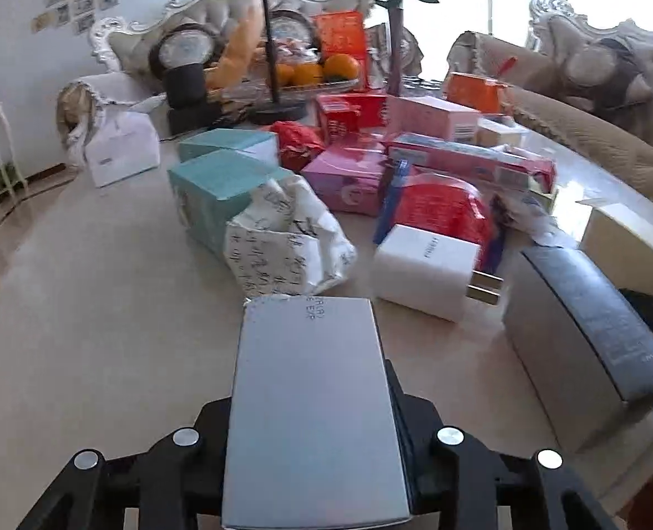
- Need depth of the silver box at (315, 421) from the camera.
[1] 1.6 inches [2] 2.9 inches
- [2]
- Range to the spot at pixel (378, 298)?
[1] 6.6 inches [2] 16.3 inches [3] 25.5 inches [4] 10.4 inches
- [1]
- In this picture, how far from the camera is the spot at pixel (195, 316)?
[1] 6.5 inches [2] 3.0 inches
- [1]
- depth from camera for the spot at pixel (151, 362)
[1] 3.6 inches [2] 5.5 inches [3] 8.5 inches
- [2]
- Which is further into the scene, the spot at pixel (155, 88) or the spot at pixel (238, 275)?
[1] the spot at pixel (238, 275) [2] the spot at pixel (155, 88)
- [2]
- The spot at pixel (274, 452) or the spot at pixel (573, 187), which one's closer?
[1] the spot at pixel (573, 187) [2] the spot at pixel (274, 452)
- [2]
